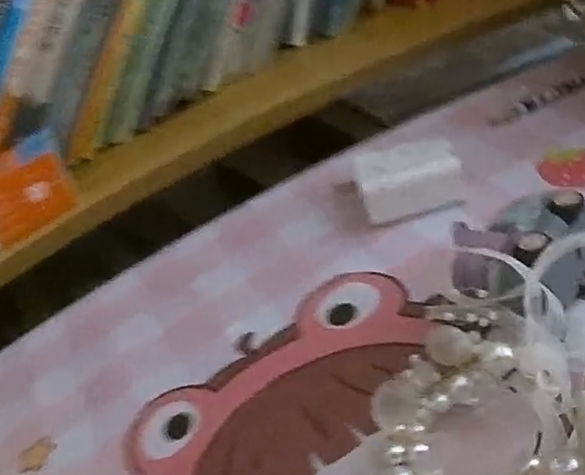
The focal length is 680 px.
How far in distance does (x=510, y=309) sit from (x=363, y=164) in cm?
15.2

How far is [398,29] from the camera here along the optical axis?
1.564 ft

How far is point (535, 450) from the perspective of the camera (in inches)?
8.00

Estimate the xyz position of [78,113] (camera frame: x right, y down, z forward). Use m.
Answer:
(-0.148, -0.087, 0.444)

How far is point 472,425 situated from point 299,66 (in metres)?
0.32

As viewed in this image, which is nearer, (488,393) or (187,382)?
(488,393)

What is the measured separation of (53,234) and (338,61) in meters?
0.22

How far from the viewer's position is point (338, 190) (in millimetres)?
389

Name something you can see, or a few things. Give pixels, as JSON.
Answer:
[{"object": "pearl bracelet", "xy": [474, 426]}]

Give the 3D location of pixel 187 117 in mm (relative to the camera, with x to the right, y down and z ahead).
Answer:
(-74, -83, 458)

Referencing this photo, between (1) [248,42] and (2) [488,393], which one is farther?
(1) [248,42]

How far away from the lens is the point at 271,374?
0.28 metres

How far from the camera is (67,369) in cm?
34.4

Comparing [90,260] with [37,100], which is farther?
[90,260]

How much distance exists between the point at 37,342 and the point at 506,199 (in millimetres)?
273

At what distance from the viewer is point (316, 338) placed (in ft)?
0.96

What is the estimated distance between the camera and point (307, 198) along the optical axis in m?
0.39

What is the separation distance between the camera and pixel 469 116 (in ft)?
1.36
